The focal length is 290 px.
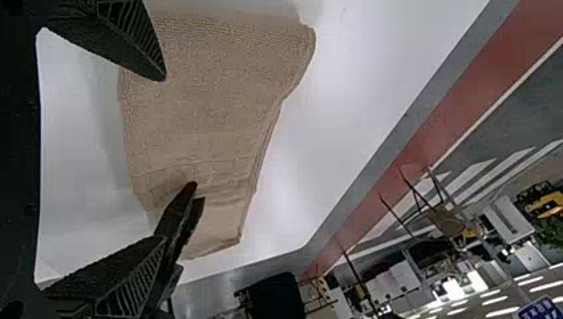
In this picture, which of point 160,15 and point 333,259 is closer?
point 160,15

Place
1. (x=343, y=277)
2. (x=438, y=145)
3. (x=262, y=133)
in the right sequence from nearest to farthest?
(x=262, y=133) < (x=438, y=145) < (x=343, y=277)

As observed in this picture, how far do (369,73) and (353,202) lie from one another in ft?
10.627

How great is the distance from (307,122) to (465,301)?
902.2 cm

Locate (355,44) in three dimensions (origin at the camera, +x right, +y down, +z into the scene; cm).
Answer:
(8.8, -13.6, 34.3)

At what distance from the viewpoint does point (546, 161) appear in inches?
222.71

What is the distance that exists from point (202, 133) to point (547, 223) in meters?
9.760

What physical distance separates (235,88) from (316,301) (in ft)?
21.563

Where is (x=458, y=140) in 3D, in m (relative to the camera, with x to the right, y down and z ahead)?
(1.914, -0.196, 3.086)

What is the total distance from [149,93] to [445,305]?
919.2 cm

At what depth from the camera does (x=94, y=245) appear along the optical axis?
49.1 centimetres

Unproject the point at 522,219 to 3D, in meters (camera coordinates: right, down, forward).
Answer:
(5.223, 1.335, 6.171)

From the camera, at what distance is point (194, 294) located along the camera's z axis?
13.724 feet

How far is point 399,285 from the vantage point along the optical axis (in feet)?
26.041

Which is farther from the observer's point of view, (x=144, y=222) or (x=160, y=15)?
(x=144, y=222)

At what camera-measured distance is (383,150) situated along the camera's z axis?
261.1 cm

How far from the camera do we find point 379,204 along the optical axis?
3911mm

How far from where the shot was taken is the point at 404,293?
781.1cm

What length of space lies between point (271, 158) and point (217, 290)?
4.541 m

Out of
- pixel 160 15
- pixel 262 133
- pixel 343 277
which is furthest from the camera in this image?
pixel 343 277

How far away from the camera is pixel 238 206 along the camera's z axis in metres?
0.534

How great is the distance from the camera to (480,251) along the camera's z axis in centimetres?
730.5

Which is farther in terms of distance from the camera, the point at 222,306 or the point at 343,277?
the point at 343,277
